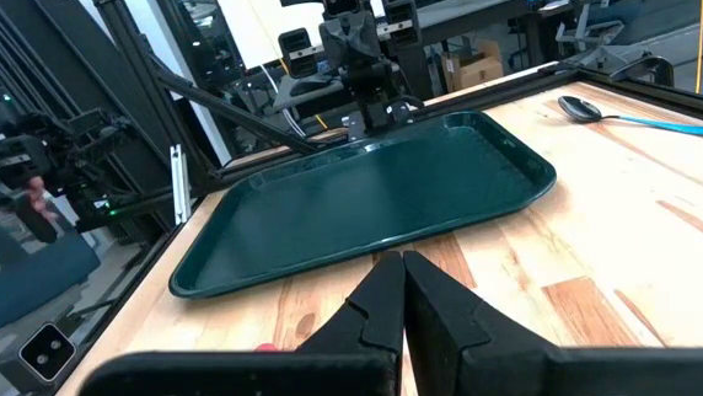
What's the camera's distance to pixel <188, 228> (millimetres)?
655 mm

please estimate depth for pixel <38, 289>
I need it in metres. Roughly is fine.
1.57 m

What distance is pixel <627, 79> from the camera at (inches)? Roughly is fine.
23 in

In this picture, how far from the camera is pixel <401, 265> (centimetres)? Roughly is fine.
9 cm

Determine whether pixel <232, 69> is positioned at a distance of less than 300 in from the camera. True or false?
true

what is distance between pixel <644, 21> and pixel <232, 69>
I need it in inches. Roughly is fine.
116 in

